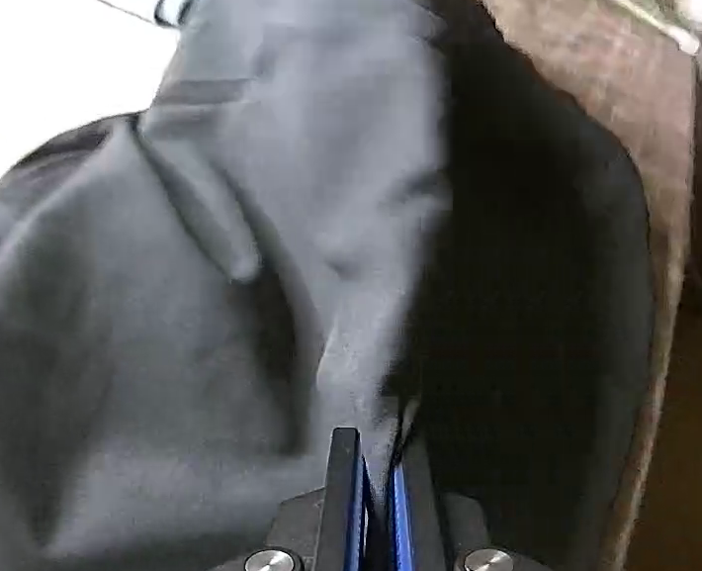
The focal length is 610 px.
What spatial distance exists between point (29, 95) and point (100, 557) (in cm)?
21.9

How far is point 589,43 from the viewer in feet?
1.547

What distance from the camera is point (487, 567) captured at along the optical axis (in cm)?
7.7

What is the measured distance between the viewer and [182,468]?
0.423 ft

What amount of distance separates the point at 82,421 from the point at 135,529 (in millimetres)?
29

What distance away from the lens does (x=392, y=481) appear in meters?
0.104

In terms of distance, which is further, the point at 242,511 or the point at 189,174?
the point at 189,174

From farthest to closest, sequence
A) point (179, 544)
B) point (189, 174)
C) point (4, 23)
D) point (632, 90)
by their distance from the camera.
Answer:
point (632, 90) → point (4, 23) → point (189, 174) → point (179, 544)

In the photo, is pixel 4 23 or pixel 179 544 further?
pixel 4 23

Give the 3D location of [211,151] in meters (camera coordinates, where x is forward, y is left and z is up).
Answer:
(0.177, 0.042, 0.040)

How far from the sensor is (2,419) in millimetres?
124

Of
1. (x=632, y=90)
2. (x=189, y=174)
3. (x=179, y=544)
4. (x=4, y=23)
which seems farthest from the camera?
(x=632, y=90)

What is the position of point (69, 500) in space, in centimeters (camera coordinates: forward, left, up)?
(12.3, 6.4, -4.8)

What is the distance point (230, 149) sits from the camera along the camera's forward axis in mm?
175

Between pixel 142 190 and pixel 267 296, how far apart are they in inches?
1.86

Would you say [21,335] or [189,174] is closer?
[21,335]

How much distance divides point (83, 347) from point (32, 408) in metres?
0.020

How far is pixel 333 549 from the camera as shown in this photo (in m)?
0.083

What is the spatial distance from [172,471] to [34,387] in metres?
0.040

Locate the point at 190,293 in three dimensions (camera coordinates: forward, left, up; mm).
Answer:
(149, 40, -2)

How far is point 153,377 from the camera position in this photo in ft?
0.457

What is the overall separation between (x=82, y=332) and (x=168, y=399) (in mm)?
28

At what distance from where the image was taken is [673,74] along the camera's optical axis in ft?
1.575
